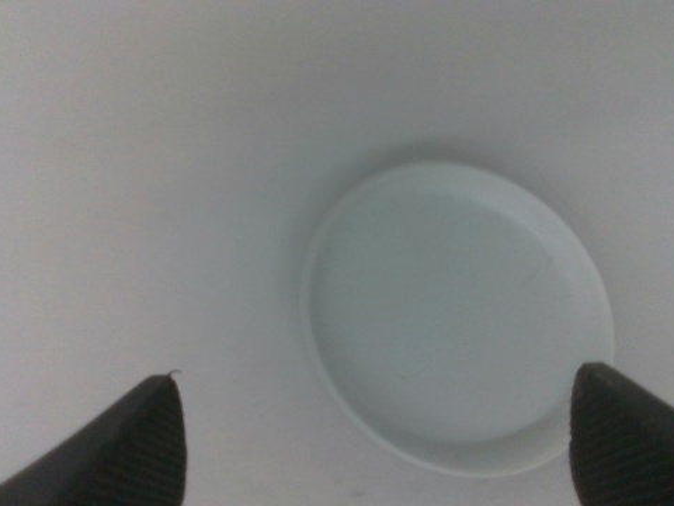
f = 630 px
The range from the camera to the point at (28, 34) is 15.9 in.
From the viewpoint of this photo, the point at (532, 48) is 19.0 in away.
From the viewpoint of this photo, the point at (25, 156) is 14.7 in away.
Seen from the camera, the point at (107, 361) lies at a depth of 13.5 in.
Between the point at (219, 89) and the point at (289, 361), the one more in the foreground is the point at (289, 361).
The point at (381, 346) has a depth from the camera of 14.5 in.
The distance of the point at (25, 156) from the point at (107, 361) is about 5.1 in.
